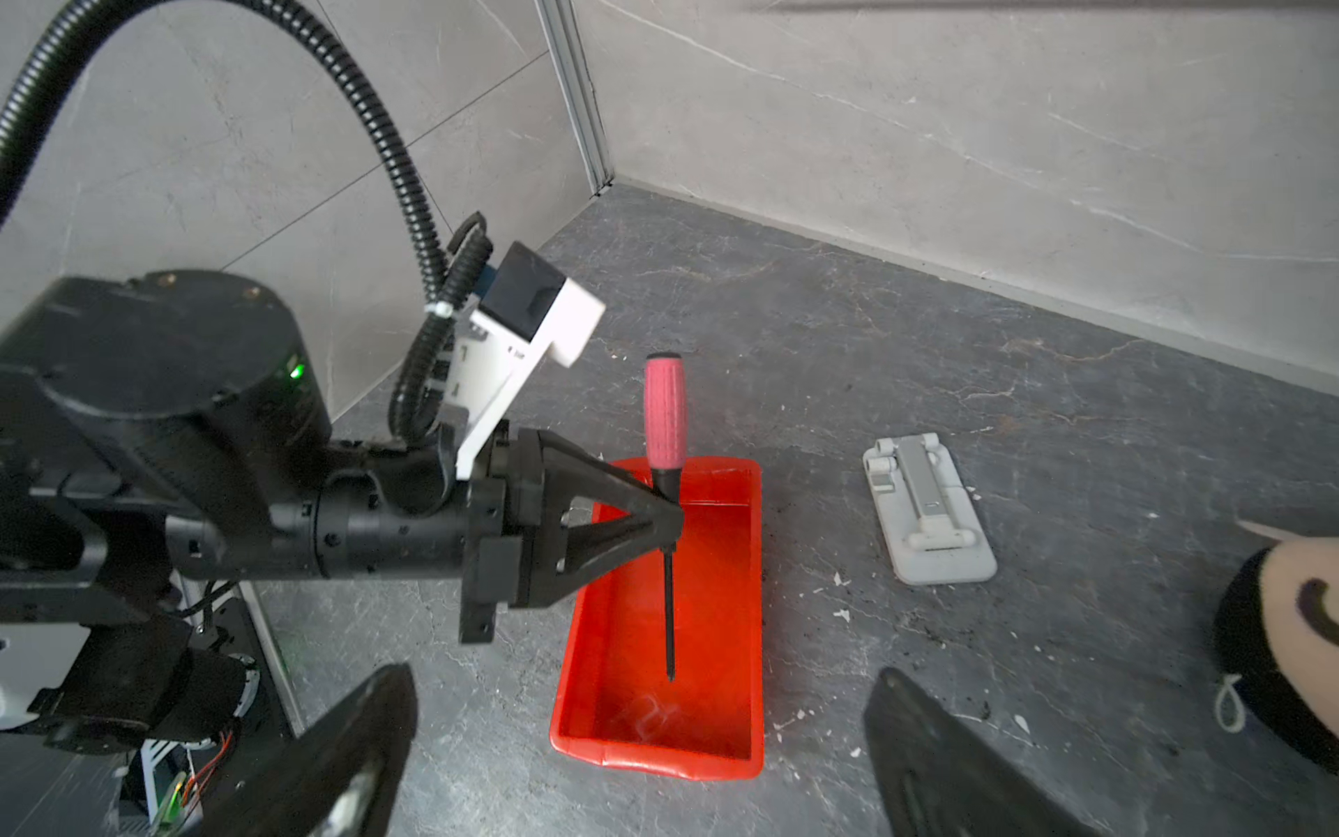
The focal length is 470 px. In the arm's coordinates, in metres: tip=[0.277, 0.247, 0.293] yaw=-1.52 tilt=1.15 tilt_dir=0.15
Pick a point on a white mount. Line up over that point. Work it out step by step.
White mount: pixel (508, 363)
Where the gripper would land: (725, 766)
Gap right in the picture ~ -0.054 m
Gap up in the picture ~ 0.109 m
Picture right, in the arm's axes = (cos(yaw), sin(yaw)) = (cos(-1.52), sin(-1.52)) = (0.051, -0.999)
Picture up, in the arm's axes = (-sin(yaw), cos(yaw)) = (0.999, 0.051)
Move = gap right * picture right + gap up * picture up = -0.054 * (0.051, -0.999) + 0.109 * (0.999, 0.051) = (0.106, 0.060) m
Target = tip + move = (0.277, 0.247) + (0.106, 0.060) = (0.383, 0.307) m
Distance to move = sqrt(0.106**2 + 0.060**2) = 0.122 m
Already lined up (within 0.02 m)? 0.122 >= 0.02, so no
